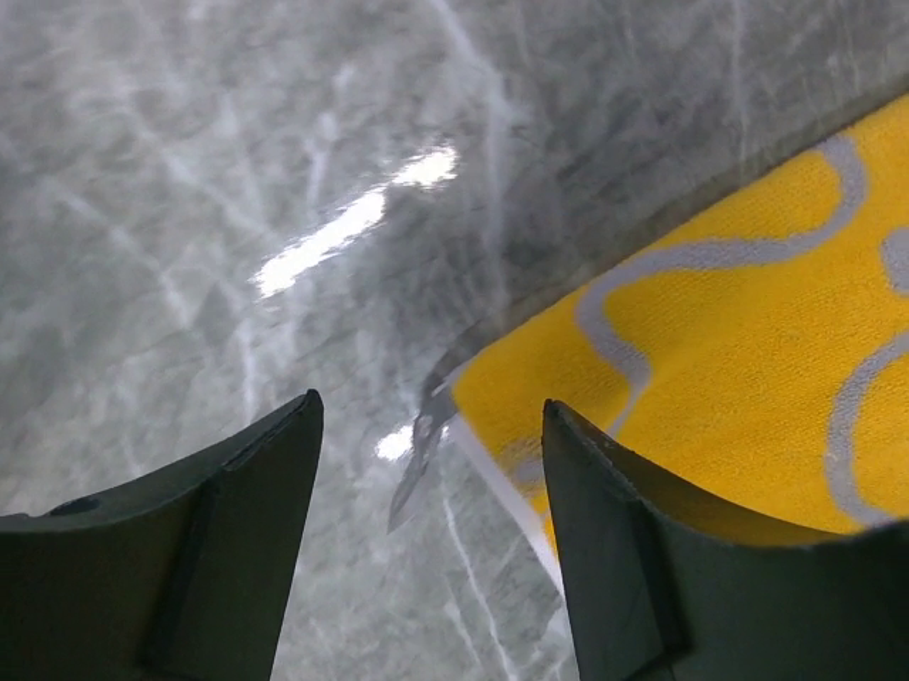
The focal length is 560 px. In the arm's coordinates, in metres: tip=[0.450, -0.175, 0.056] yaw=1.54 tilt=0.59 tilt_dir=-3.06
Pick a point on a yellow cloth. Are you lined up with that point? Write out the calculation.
Yellow cloth: at (736, 353)
Going straight down, the gripper lands at: (444, 362)
Error right in the image: about 0.091 m
Error up in the image: about 0.010 m
Image right, in the arm's axes = (cos(yaw), sin(yaw)) = (cos(1.54), sin(1.54)) = (0.031, 1.000)
Image up, in the arm's axes = (-sin(yaw), cos(yaw)) = (-1.000, 0.031)
Move = error right * image right + error up * image up = 0.091 * (0.031, 1.000) + 0.010 * (-1.000, 0.031) = (-0.007, 0.091) m
Target = tip + move = (0.450, -0.175) + (-0.007, 0.091) = (0.443, -0.084) m
Distance to move = sqrt((-0.007)^2 + 0.091^2) = 0.091 m
Lined up (within 0.02 m)? 0.091 >= 0.02, so no
